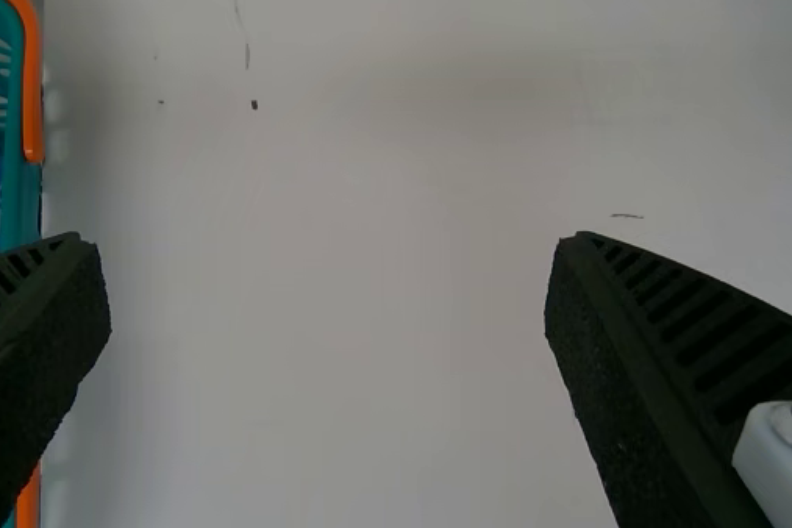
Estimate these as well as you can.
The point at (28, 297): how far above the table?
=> about 26.6cm
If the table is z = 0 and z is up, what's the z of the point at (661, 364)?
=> about 28.9cm
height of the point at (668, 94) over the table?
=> about 0.0cm
